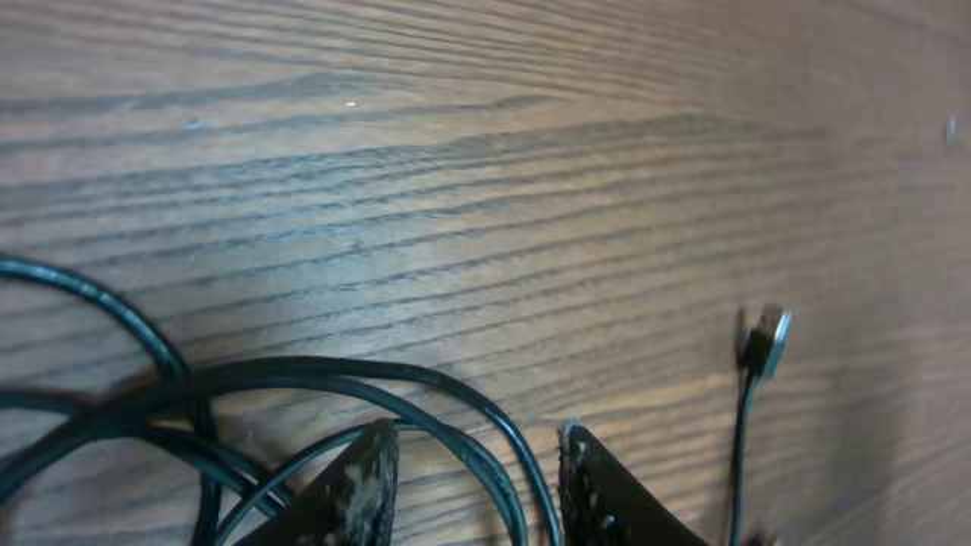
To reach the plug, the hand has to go right.
